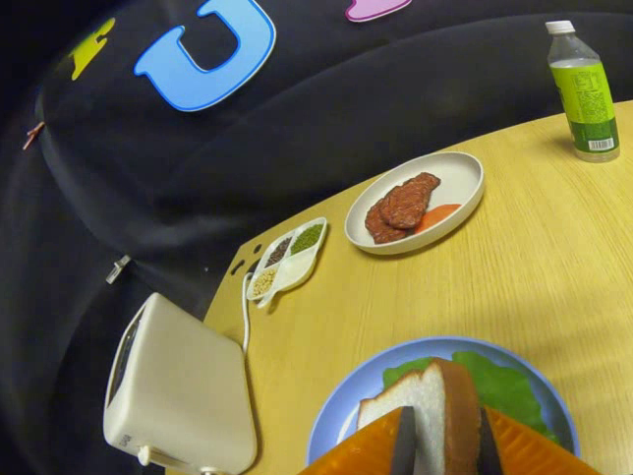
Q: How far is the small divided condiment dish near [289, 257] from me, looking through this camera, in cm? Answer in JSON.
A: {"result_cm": 53.6}
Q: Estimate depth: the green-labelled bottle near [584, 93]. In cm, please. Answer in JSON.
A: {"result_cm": 22.5}
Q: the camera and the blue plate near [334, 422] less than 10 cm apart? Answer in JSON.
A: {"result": false}
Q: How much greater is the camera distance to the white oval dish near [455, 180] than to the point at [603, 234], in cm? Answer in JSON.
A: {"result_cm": 20.9}
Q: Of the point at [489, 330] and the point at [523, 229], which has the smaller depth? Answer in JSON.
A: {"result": "point at [489, 330]"}
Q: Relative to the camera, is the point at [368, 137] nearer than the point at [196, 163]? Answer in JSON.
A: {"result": true}
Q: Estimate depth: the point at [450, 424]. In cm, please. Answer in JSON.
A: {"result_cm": 9.4}
